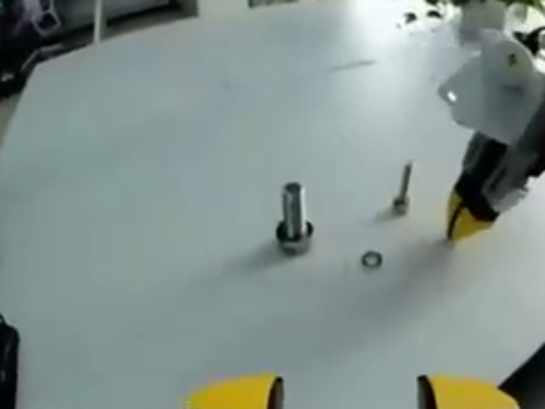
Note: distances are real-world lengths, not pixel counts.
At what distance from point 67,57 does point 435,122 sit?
989 millimetres

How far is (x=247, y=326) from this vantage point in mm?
299

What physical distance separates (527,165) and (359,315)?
18.5 cm

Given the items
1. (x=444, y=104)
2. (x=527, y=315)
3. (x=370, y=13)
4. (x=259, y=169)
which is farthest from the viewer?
(x=370, y=13)

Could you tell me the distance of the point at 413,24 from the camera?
951 mm

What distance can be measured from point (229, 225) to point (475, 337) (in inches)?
10.02

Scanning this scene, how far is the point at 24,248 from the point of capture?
1.253 feet

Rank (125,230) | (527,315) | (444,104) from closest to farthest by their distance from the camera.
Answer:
(527,315) < (125,230) < (444,104)

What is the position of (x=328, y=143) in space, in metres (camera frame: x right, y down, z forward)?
(0.071, -0.078, 0.487)

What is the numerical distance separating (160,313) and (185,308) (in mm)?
23

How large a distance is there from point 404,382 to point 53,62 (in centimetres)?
113.3

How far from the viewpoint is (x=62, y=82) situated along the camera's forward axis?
0.771 m

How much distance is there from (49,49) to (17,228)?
4.094m

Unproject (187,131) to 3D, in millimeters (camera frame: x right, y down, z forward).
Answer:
(-124, -104, 536)

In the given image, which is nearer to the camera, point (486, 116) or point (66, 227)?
point (486, 116)

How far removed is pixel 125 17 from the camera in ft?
14.409

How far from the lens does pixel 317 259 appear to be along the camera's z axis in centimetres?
34.5

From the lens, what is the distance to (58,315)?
314 millimetres

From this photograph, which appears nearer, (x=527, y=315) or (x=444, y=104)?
(x=527, y=315)

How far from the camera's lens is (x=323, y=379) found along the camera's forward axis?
0.852 feet

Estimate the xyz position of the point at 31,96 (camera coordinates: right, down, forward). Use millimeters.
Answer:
(-572, -243, 740)

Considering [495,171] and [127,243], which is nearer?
[495,171]

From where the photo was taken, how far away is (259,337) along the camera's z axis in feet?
0.955
